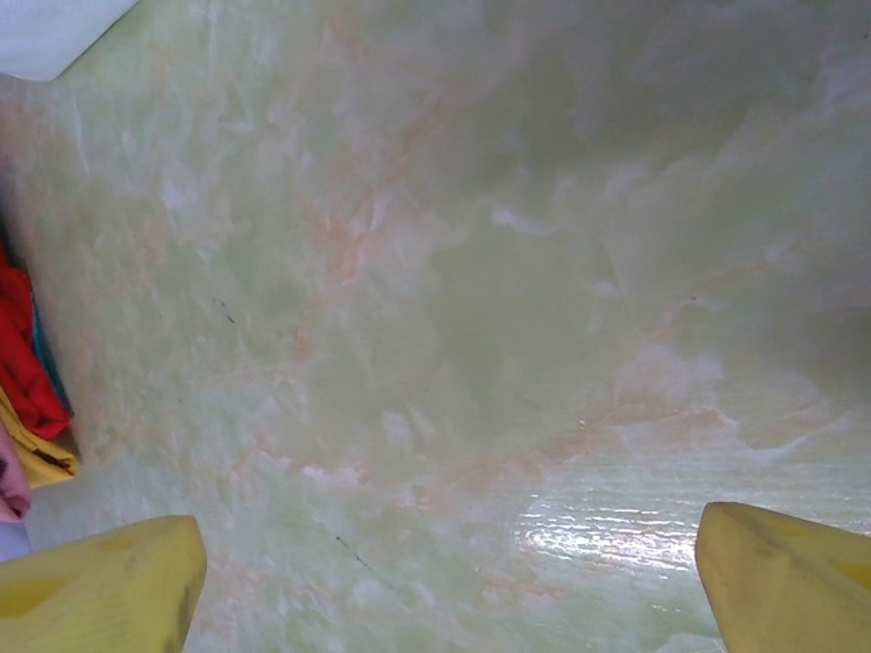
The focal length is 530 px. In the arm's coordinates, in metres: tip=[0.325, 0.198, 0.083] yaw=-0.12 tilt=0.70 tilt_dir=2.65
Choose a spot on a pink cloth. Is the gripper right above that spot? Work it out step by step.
Pink cloth: at (14, 479)
Spot straight below the gripper: (599, 418)
Gap right in the picture ≈ -0.397 m
Gap up in the picture ≈ -0.114 m
Picture right, in the arm's axes = (cos(yaw), sin(yaw)) = (cos(-0.12), sin(-0.12)) = (0.993, -0.120)
Picture up, in the arm's axes = (-sin(yaw), cos(yaw)) = (0.120, 0.993)
Move = gap right × picture right + gap up × picture up = -0.397 × (0.993, -0.120) + (-0.114) × (0.120, 0.993) = (-0.408, -0.066) m
New position = tip + move = (0.325, 0.198) + (-0.408, -0.066) = (-0.083, 0.132) m
Distance to move = √((-0.408)² + (-0.066)²) = 0.413 m
Lined up (within 0.02 m)? 0.413 ≥ 0.02, so no
